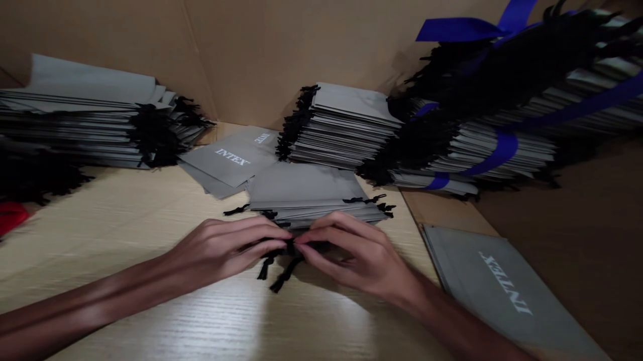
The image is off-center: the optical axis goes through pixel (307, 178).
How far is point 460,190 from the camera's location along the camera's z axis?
0.329m

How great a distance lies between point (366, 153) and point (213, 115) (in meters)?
0.479

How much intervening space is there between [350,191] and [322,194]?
0.064m

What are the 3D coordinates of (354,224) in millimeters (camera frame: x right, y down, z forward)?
(52, 67, 175)

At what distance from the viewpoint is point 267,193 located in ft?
0.992

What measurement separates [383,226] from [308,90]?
17.20 inches

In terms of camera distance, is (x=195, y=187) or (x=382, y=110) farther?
(x=382, y=110)

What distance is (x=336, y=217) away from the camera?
0.600ft

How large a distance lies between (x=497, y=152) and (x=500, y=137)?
0.092ft

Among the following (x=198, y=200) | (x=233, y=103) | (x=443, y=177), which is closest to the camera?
(x=198, y=200)

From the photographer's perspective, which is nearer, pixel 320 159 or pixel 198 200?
pixel 198 200

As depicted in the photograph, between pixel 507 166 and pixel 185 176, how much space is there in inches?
22.02

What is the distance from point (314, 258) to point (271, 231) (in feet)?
0.205

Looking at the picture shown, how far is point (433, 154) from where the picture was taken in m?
0.270

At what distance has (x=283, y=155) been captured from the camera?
15.18 inches

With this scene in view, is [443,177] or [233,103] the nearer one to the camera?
[443,177]

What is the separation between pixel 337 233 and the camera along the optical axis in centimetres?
16.5

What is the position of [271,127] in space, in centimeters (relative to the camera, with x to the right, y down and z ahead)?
(-11.2, -21.6, 50.0)

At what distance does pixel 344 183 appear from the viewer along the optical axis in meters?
0.352

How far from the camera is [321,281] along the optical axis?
0.685 feet

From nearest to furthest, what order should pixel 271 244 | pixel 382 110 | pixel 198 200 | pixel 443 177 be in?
pixel 271 244 < pixel 198 200 < pixel 443 177 < pixel 382 110

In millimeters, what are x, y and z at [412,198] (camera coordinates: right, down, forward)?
(242, 59, 362)

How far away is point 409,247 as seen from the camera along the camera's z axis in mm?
270
